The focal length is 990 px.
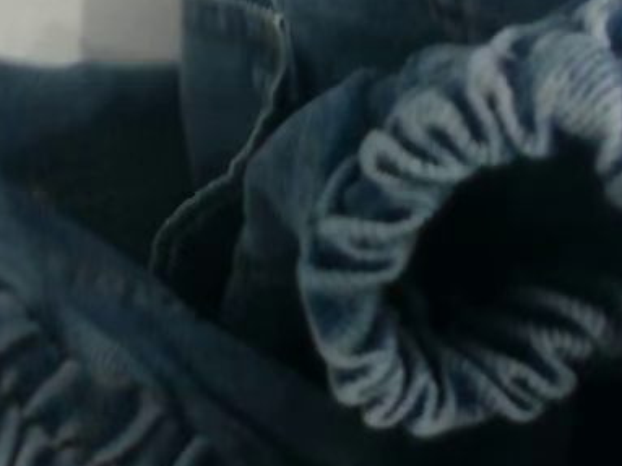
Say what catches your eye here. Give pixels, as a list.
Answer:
- ruched waistband (494, 317)

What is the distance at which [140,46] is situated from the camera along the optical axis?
1.047ft

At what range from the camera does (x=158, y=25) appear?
32.3cm

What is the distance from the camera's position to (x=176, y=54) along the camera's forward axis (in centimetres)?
32.5

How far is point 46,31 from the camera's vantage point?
0.305 m

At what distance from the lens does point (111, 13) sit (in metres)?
0.314

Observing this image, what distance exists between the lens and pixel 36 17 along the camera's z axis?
0.304 metres
